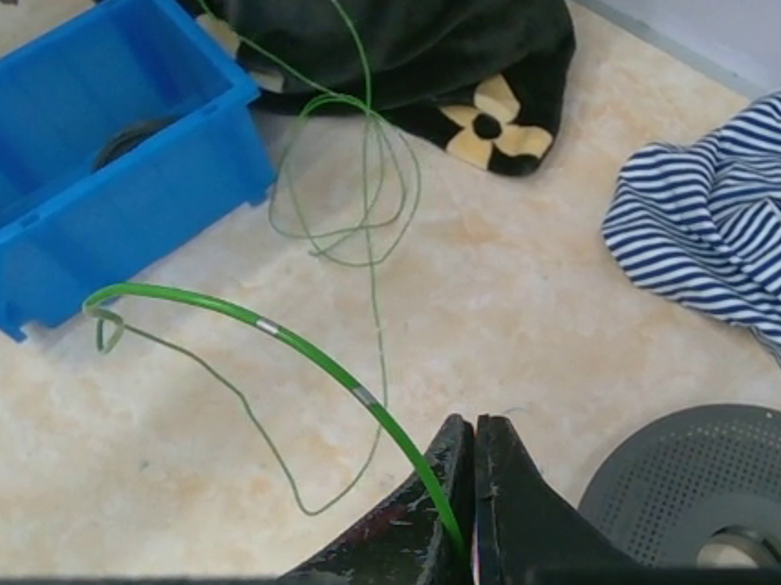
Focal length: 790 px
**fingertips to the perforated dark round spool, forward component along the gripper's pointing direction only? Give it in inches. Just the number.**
6.0

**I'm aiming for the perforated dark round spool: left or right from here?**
right

